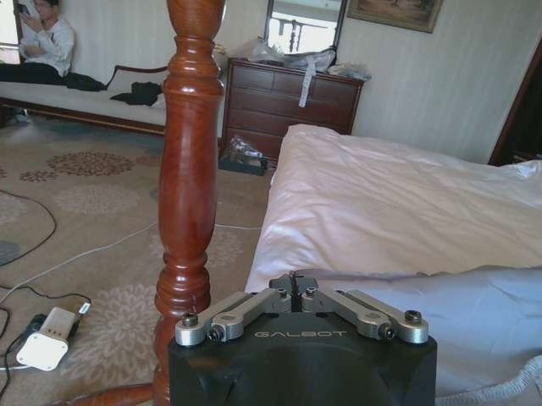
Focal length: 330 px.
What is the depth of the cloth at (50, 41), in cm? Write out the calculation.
Physical size ≈ 46.7 cm
Endpoints: (42, 63), (60, 18)
Size in the image = √((60 − 42)² + (63 − 18)²) = 48 px
Distance = focal length × physical size / size in the image = 330 × 46.7 / 48 = 321.1 cm
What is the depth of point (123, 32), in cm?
324.8
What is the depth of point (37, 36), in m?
3.04
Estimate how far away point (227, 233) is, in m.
1.85
